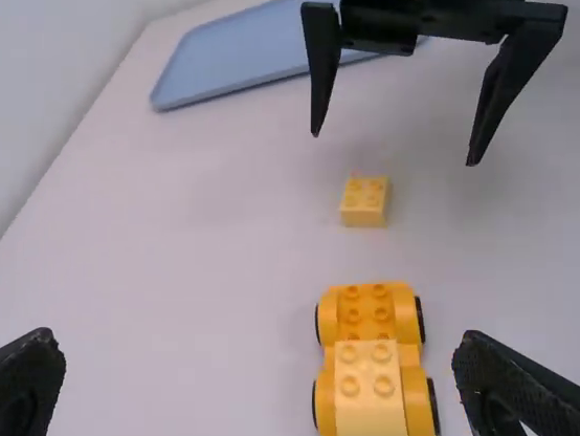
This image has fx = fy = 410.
(1) Do we move right or left to line up with the pale yellow block seen at (369,393)?
Solution: Relative to the end effector, the pale yellow block seen at (369,393) falls on the right.
(2) Tell me which way, left or right, the TCP should go for the small yellow block seen at (364,200).
Solution: With respect to the fingers, the small yellow block seen at (364,200) is located on the right.
(3) In the tool frame, what's the up/down move from the current aim to the pale yellow block seen at (369,393) (mm)?
Solution: Looking through the wrist camera, the vertical separation between the gripper's forward line and the pale yellow block seen at (369,393) is 93 mm down.
